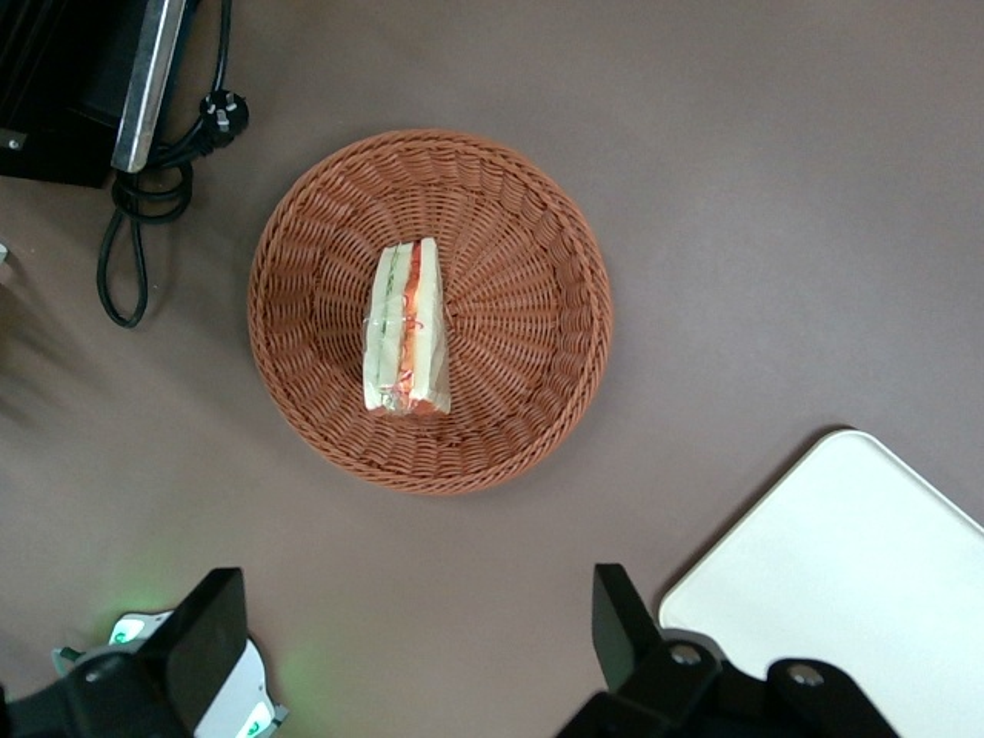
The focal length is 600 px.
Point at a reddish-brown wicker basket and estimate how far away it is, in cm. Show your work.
Position in the image: (515, 308)
Endpoints: (430, 129), (430, 494)
Apparent size = 494 - 129 = 365 px
True size ≈ 29.1 cm
Depth = focal length * true size / apparent size = 600 * 29.1 / 365 = 47.8 cm
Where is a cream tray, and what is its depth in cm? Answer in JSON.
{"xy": [857, 548], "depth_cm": 55.0}
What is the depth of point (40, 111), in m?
0.42
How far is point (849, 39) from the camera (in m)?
0.46
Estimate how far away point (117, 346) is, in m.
0.56
